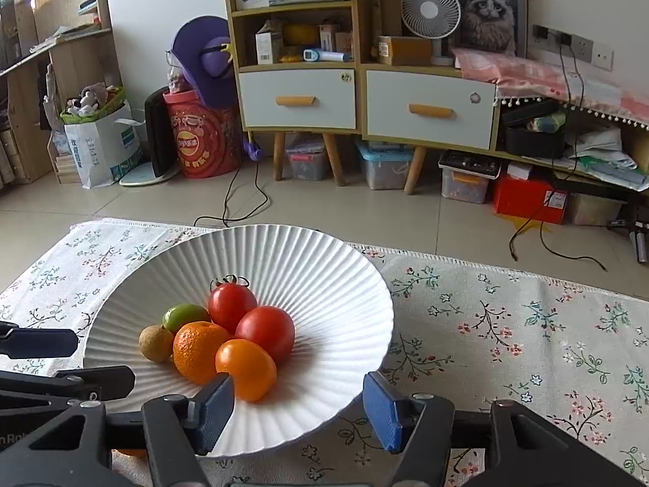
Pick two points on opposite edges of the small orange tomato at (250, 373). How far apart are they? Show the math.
Actual span ≈ 3.7 cm
Endpoints: (226, 341), (266, 393)
Span in the image = √((266 − 226)² + (393 − 341)²) = 66 px
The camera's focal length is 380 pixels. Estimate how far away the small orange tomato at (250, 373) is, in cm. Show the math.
Distance = focal length × actual span / span in the image = 380 × 3.7 / 66 = 21.3 cm
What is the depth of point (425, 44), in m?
0.849
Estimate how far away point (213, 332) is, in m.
0.232
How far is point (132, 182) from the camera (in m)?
1.389
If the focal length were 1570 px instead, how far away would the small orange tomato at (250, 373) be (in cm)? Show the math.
Distance = focal length × actual span / span in the image = 1570 × 3.7 / 66 = 88.0 cm
